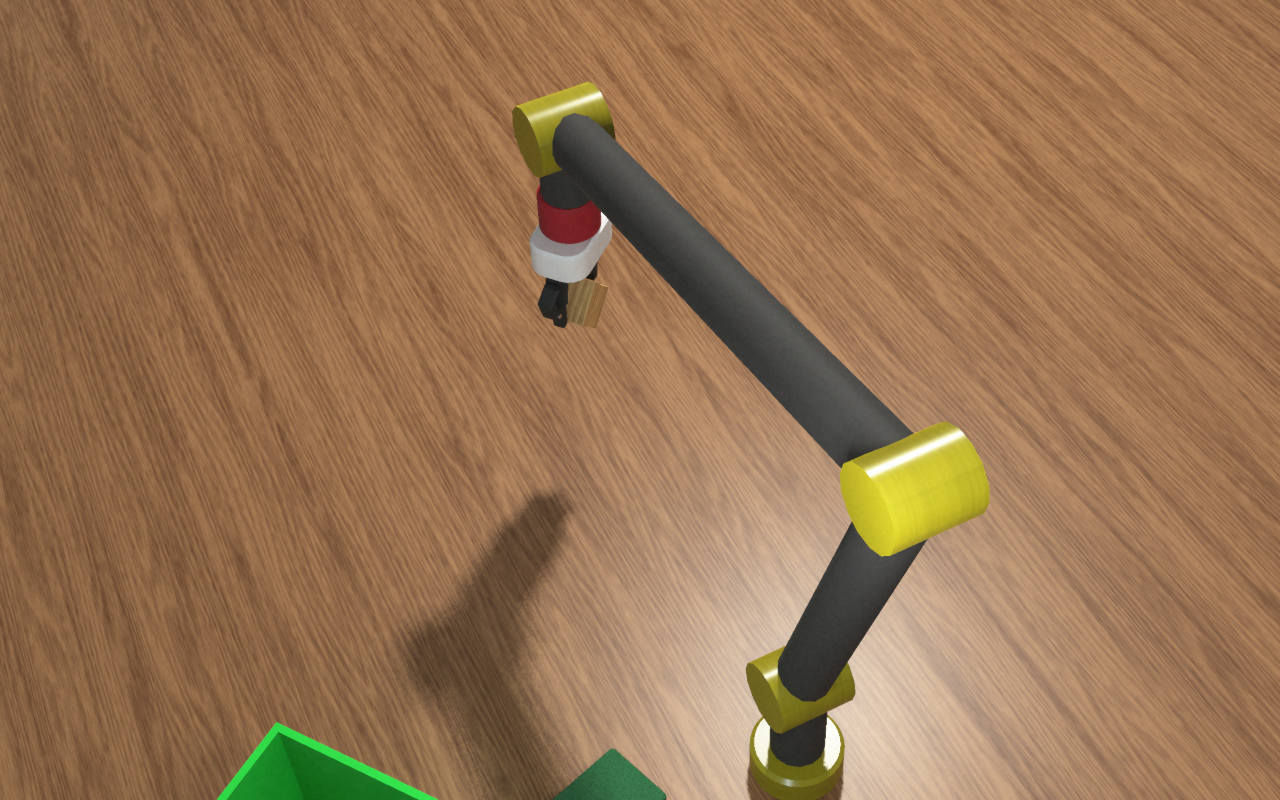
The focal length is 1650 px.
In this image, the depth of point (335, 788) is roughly 1.41m.
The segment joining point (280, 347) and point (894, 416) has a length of 0.99m.
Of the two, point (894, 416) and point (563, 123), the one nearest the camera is point (894, 416).
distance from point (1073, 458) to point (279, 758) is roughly 0.85m
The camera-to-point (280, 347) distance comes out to 1.86m.
